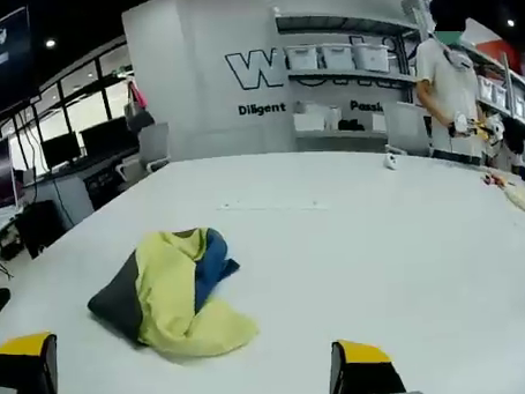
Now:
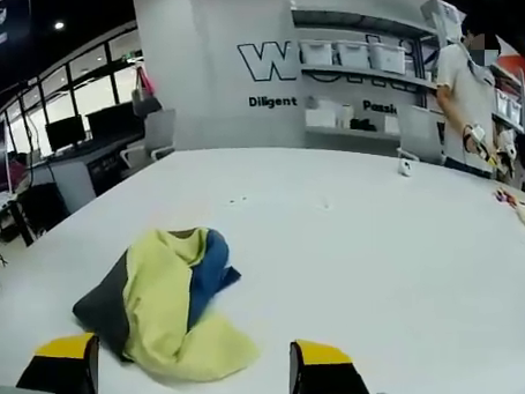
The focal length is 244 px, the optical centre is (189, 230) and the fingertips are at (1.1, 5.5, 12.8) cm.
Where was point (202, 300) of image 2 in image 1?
[205, 288]
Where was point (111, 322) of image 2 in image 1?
[124, 313]
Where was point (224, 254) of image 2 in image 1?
[223, 249]
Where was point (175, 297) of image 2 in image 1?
[182, 286]
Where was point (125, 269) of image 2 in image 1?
[135, 265]
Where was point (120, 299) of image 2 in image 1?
[133, 291]
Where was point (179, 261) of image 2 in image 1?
[183, 257]
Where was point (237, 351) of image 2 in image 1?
[239, 329]
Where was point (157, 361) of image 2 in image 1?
[170, 339]
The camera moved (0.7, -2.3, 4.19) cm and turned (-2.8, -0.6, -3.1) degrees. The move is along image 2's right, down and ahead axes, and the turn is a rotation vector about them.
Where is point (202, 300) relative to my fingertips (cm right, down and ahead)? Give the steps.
Same point in image 1: (205, 288)
Lens distortion: small
Without the rotation = (205, 288) rotated by (2.8, 0.6, 3.1) degrees = (205, 276)
Disparity in y = 276 - 300 = -24 px
Pixels from centre = 276 - 230 = 46 px
Depth = (focal length × move down - pixels from centre × move ahead) / disparity = (244 × (-2.3) - 46 × 4.19) / (-24) = (-561.2 - 192.74) / (-24) = -753.94 / (-24) = 31.4 cm
Right of the camera ≈ 1.7 cm
Down from the camera ≈ 9.4 cm
Offset = (right, down, depth) - fingertips = (1.7, 9.4, 31.4) - (1.1, 5.5, 12.8) = (0.6, 3.9, 18.6) cm
Between the fingers? no
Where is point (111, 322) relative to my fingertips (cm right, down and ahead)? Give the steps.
Same point in image 1: (124, 313)
Lens distortion: too large to triangulate
Depth ≈ 27.6 cm
Right of the camera ≈ -9.6 cm
Down from the camera ≈ 11.5 cm
Offset = (right, down, depth) - fingertips = (-9.6, 11.5, 27.6) - (1.1, 5.5, 12.8) = (-10.7, 6.0, 14.8) cm
Between the fingers? no
